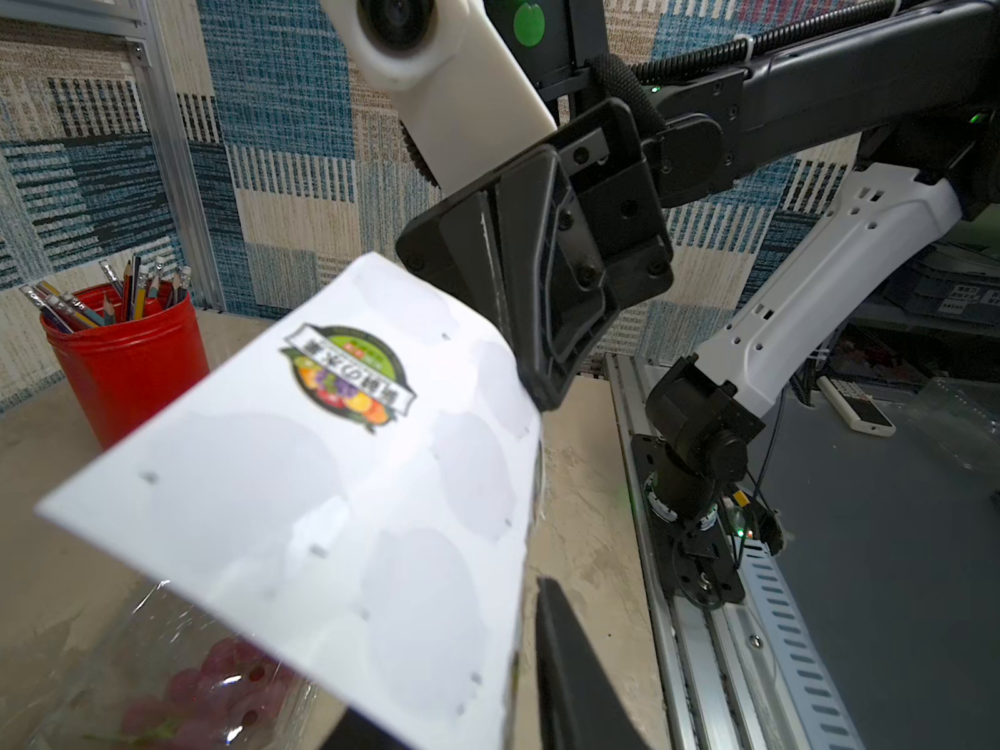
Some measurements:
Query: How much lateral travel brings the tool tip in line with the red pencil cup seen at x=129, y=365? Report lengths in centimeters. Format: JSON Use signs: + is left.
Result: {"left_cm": 31.7}
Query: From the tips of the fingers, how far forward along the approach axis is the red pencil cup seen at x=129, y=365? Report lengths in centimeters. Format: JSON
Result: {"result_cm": 26.7}
